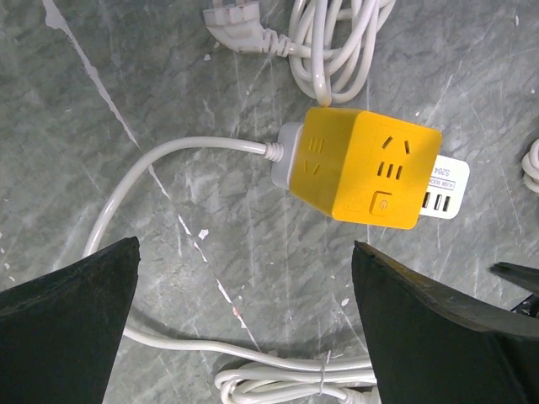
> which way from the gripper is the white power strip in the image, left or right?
Right.
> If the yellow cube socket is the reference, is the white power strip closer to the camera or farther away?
Farther.
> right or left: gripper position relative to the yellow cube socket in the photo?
Left.
